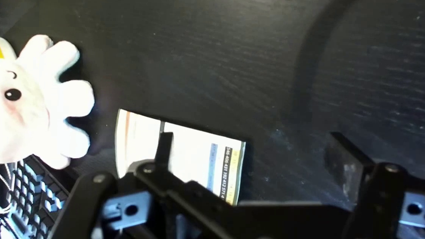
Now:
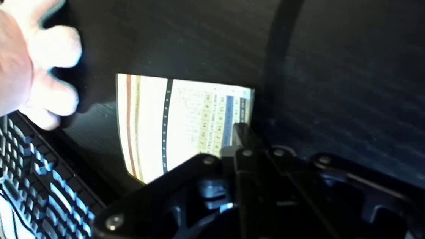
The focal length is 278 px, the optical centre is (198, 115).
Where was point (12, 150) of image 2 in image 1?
[22, 186]
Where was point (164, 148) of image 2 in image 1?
hidden
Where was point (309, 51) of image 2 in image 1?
[295, 127]
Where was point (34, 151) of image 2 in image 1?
[46, 189]
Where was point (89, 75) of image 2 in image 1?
[100, 123]
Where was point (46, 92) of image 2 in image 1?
[60, 138]
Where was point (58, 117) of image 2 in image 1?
[68, 158]
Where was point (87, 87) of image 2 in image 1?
[98, 132]
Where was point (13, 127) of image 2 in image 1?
[24, 165]
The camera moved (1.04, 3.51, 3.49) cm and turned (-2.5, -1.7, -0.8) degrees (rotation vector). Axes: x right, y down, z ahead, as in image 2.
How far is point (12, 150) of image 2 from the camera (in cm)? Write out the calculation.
In image 1: (22, 186)
Lens distortion: small
Corrected for the turn = (22, 186) rotated by (2.5, 1.7, 0.8) degrees = (34, 170)
Disparity in x = 34 - 12 = 22 px
Pixels from centre = 34 - 198 = -164 px
Depth = (focal length · move right - pixels from centre · move ahead) / disparity = (278 · 1.04 - (-164) · 3.49) / 22 = (289.12 - (-572.36)) / 22 = 861.48 / 22 = 39.2 cm
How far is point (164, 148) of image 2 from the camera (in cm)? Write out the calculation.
In image 1: hidden, so can't triangulate
Depth ≈ 23.0 cm
